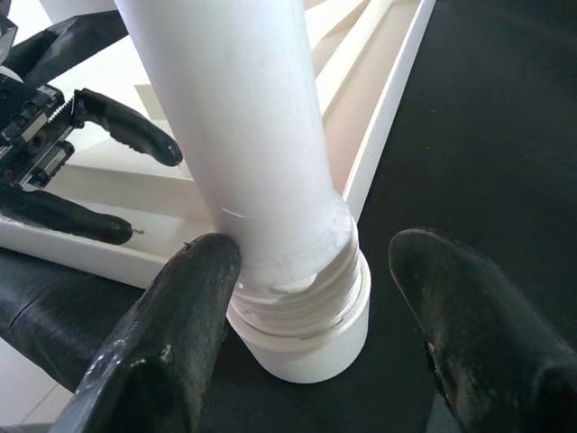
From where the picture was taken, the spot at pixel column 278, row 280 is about 10.4 cm away.
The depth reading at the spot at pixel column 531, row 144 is 21.6 cm.
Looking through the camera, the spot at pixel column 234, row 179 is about 8.7 cm away.
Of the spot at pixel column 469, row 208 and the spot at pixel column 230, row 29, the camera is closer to the spot at pixel column 230, row 29.
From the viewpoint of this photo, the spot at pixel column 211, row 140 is 8.1 cm away.
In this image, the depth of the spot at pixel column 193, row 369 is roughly 6.5 cm.
